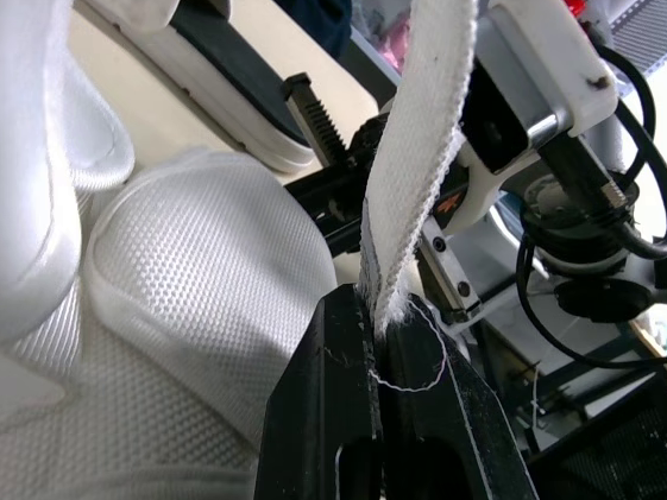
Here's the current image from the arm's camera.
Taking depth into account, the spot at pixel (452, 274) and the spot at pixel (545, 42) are 0.08 meters apart.
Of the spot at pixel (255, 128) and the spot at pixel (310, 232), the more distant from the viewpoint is the spot at pixel (255, 128).
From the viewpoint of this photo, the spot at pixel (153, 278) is 0.09 meters away.
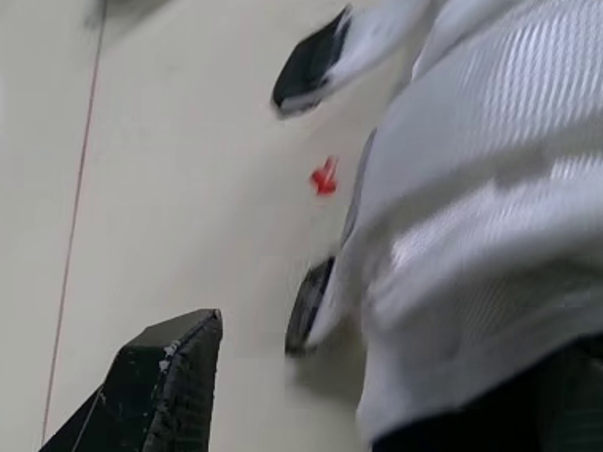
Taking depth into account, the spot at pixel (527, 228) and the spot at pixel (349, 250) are 0.04 meters apart.
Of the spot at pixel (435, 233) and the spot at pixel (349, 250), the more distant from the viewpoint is the spot at pixel (349, 250).
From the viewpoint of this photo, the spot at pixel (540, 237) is 0.07 meters away.
